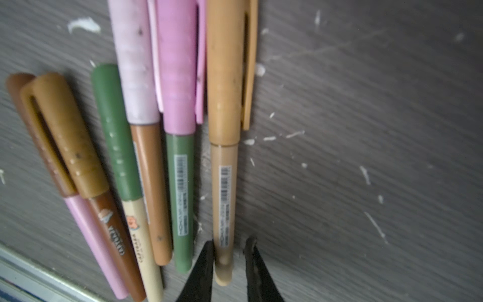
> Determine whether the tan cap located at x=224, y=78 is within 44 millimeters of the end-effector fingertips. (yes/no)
no
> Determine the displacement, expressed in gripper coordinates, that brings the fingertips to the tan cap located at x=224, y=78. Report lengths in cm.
left by 0.2 centimeters, up by 8.2 centimeters, forward by 0.6 centimeters
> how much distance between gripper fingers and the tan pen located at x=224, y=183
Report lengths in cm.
4.4 centimeters
